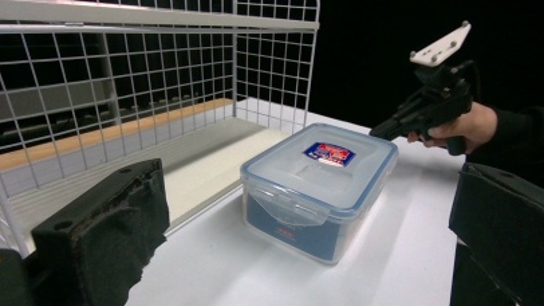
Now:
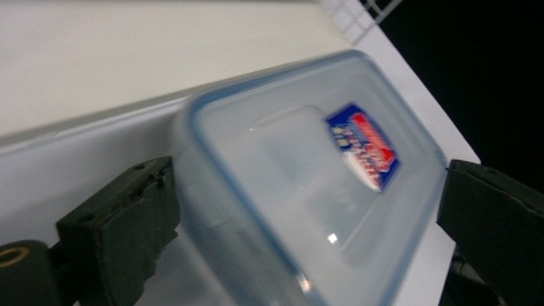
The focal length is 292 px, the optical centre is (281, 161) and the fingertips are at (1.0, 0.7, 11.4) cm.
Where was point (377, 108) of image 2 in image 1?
[332, 139]
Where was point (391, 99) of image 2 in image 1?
[338, 132]
